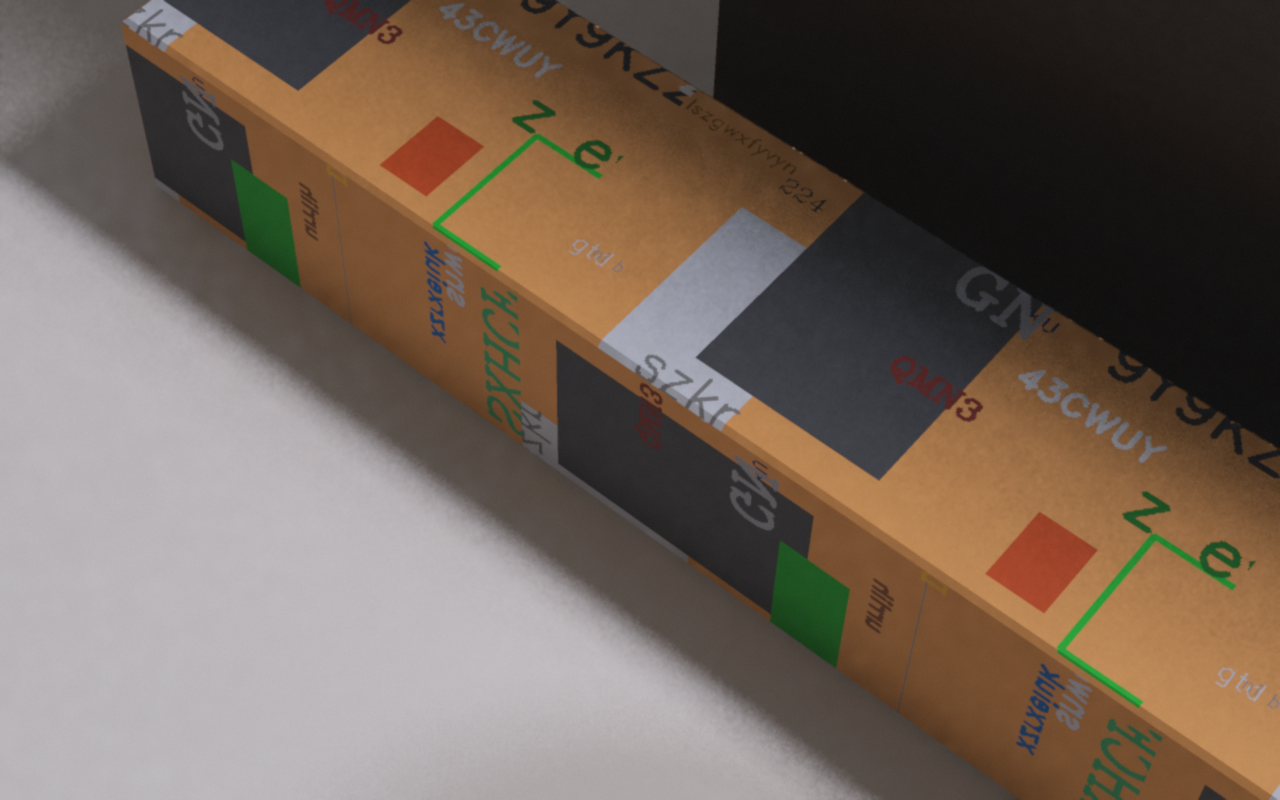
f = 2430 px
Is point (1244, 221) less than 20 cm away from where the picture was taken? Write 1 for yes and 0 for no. 0
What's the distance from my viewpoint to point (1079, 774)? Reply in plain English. 29.7 cm or so.
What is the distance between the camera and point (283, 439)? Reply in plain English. About 34.2 cm from the camera.
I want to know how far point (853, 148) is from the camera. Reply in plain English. Depth: 35.1 cm.
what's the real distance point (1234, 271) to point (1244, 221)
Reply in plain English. About 1.0 cm, straight-line.
